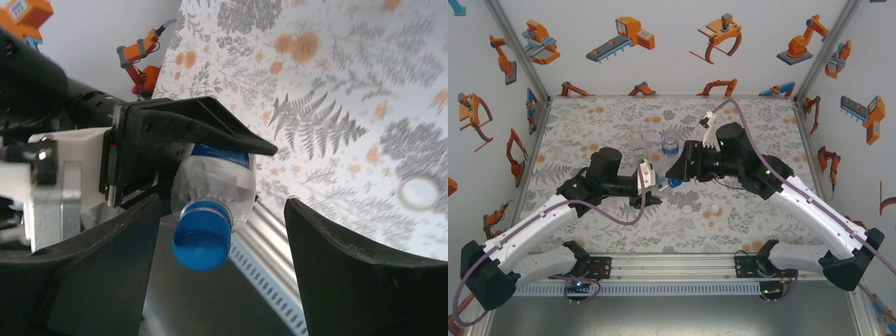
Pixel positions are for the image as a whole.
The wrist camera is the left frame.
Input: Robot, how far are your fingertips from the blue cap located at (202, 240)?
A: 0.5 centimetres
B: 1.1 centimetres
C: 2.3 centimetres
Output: C
